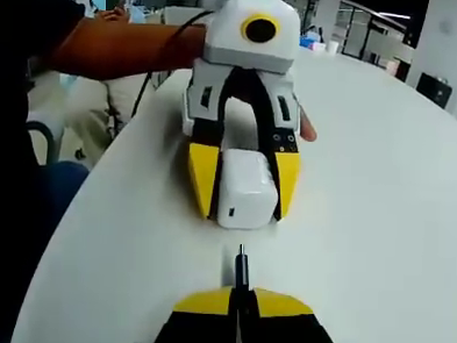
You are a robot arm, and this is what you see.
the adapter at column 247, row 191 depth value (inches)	6
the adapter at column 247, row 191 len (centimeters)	6
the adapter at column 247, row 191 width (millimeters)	37
